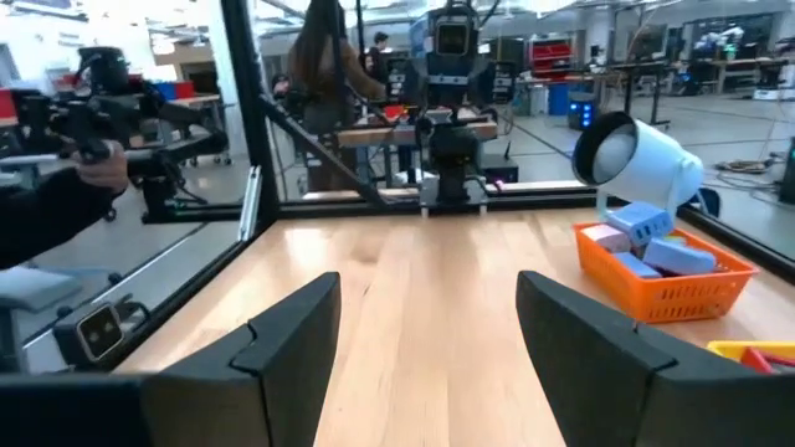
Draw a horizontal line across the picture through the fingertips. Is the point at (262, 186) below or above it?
In the picture, the point at (262, 186) is above the fingertips.
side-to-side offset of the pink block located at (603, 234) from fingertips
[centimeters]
My estimate is 22.9 centimeters to the right.
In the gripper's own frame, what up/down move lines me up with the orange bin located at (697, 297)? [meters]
Move 0.146 meters down.
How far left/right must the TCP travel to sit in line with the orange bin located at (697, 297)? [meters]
From here, 0.276 meters to the right.
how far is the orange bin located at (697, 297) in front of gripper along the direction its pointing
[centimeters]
23.5 centimeters or so.
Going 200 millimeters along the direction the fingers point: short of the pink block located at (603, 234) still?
Yes
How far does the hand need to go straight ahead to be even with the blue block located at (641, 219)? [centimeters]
About 32.7 centimeters, forward only.
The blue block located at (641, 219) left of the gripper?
No
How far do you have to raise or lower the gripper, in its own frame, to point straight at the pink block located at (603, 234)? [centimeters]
For the arm to point straight at the pink block located at (603, 234), its up/down shift in the end effector's frame is 12.2 centimeters down.
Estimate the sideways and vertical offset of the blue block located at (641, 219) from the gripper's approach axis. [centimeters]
You'd move 26.5 centimeters to the right and 10.0 centimeters down.
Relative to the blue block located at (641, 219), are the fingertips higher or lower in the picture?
In the picture, the fingertips appear lower than the blue block located at (641, 219).
